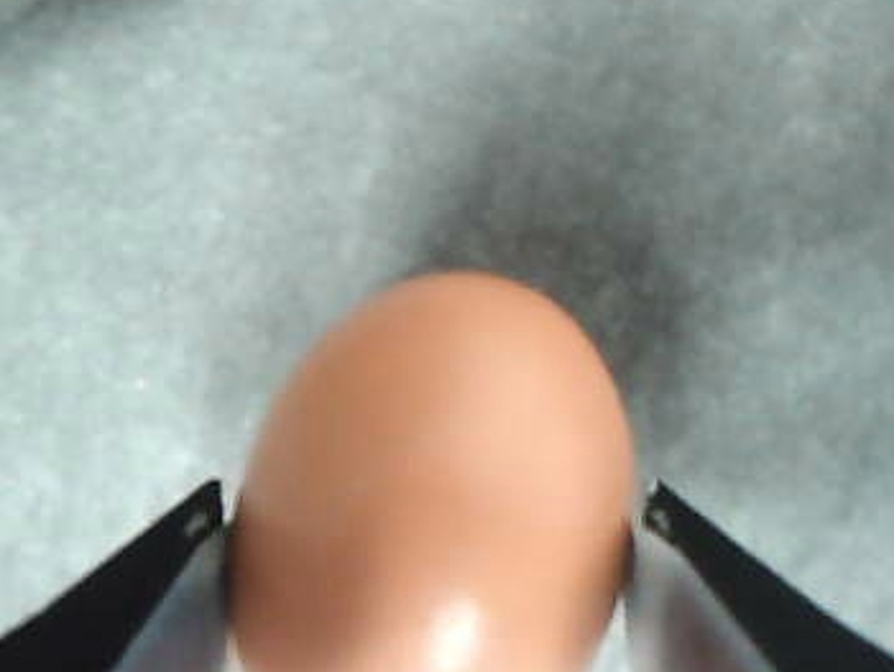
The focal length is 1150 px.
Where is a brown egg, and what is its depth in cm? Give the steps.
Location: (435, 522)
Edges: (249, 470), (610, 605)
Size in the image = sqrt((610 - 249)**2 + (605 - 470)**2) = 385 px
Physical size ~ 3.9 cm
Depth = focal length * physical size / size in the image = 1150 * 3.9 / 385 = 11.6 cm
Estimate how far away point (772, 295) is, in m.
0.141
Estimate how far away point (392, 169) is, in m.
0.145
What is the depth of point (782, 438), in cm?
14.3
